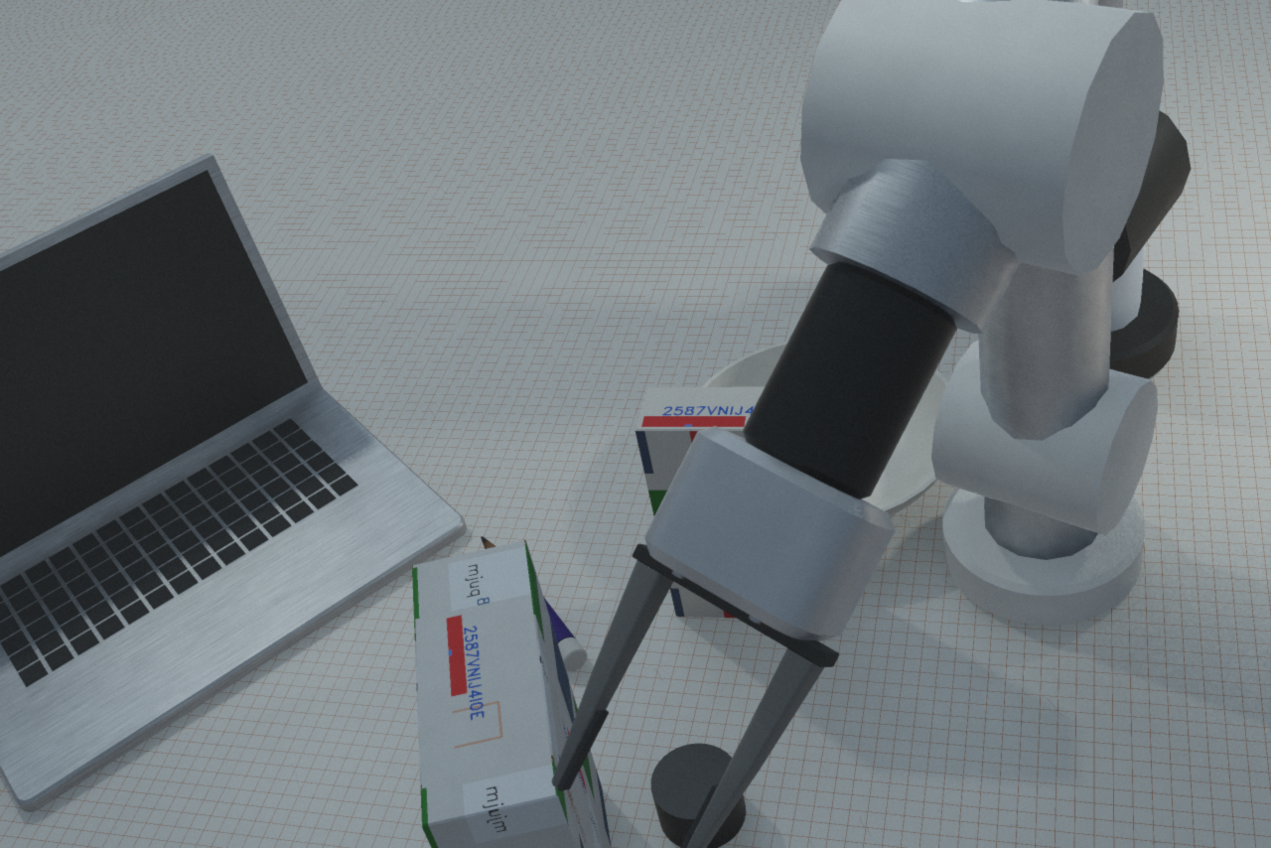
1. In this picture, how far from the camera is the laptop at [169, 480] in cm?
Estimated at 111.9 cm.
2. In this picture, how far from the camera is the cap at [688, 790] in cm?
Estimated at 80.7 cm.
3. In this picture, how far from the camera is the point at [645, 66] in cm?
Estimated at 152.3 cm.
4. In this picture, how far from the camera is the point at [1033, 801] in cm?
Estimated at 80.2 cm.
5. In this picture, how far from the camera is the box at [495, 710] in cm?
Estimated at 64.0 cm.
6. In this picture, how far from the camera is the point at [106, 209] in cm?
Estimated at 104.1 cm.
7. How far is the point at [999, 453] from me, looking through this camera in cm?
The camera is 83.5 cm from the point at [999, 453].
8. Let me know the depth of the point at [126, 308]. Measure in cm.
I'd estimate 106.9 cm.
